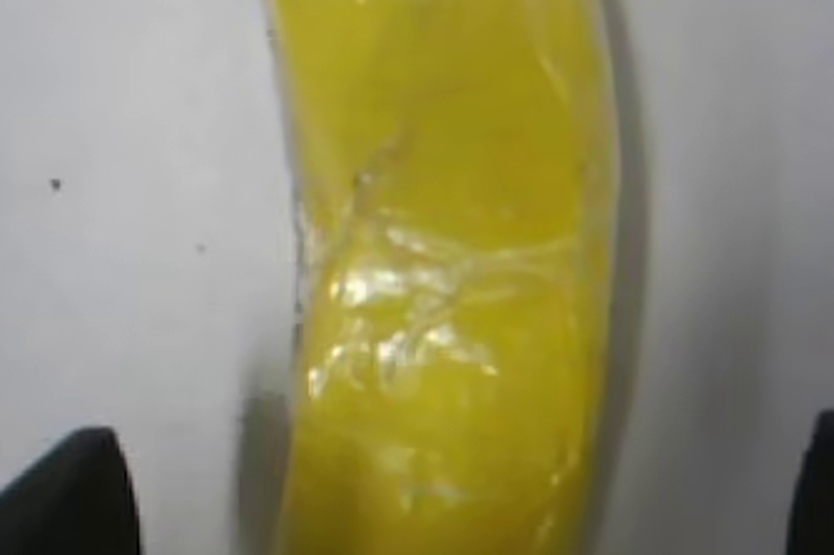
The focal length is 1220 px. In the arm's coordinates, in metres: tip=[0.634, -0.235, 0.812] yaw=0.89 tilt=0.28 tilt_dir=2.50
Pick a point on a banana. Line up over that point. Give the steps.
Banana: at (441, 339)
Spot straight below the gripper: (471, 527)
Gap right in the picture ≈ -0.003 m
Gap up in the picture ≈ 0.020 m
Picture right, in the arm's axes = (cos(yaw), sin(yaw)) = (cos(0.89), sin(0.89)) = (0.629, 0.777)
Picture up, in the arm's axes = (-sin(yaw), cos(yaw)) = (-0.777, 0.629)
Move = gap right × picture right + gap up × picture up = -0.003 × (0.629, 0.777) + 0.020 × (-0.777, 0.629) = (-0.017, 0.010) m
New position = tip + move = (0.634, -0.235) + (-0.017, 0.010) = (0.617, -0.225) m
Length of the move = √((-0.017)² + 0.010²) = 0.01972 m
Lined up to begin with (within 0.02 m)? 0.01972 < 0.02, so yes
